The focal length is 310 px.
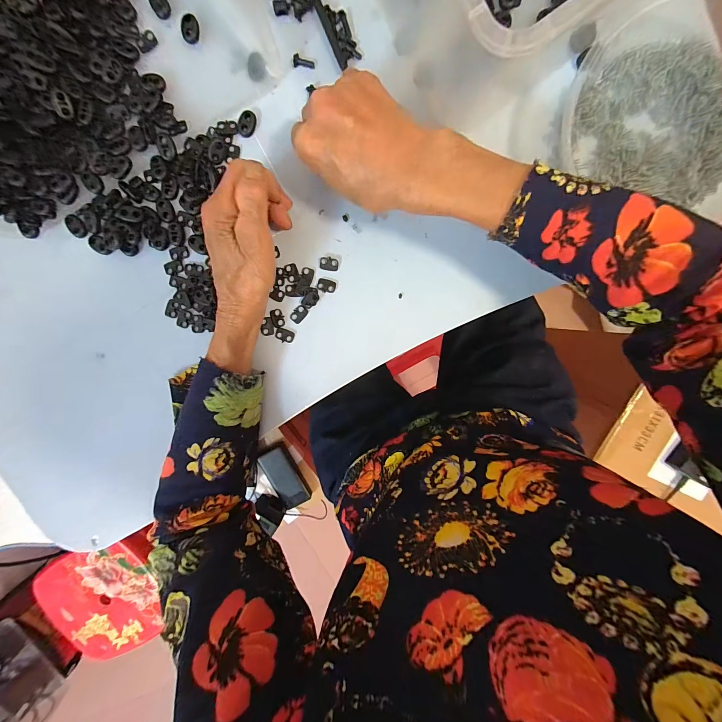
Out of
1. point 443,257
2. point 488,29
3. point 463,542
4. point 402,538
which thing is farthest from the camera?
point 443,257

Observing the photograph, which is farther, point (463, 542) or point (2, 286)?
point (2, 286)

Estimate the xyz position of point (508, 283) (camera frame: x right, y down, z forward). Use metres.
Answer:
(0.140, -0.074, 0.293)

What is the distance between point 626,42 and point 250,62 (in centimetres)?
32.5

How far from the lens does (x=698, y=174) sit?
27.6 centimetres

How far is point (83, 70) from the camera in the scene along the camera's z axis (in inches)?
10.52

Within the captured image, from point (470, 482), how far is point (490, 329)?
10.67 inches

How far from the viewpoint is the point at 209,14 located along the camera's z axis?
0.897ft

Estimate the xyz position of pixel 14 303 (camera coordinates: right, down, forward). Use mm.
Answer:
(-370, -61, 326)

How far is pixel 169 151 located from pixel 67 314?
0.807 feet

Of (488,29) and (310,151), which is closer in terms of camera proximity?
(488,29)

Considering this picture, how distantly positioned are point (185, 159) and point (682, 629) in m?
0.476

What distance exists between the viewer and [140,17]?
10.79 inches

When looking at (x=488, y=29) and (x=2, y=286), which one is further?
(x=2, y=286)

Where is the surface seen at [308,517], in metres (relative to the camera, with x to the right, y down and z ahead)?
(-0.133, 0.396, 0.773)

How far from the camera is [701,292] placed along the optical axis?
0.187 metres

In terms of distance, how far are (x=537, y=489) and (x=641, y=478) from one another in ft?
1.484

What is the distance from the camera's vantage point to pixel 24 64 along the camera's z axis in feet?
0.845

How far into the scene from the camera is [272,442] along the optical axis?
29.39 inches

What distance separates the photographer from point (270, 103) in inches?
11.28

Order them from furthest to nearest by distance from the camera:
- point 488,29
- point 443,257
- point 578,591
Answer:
1. point 443,257
2. point 578,591
3. point 488,29

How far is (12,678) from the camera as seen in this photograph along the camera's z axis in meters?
0.797

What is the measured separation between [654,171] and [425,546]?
385 mm
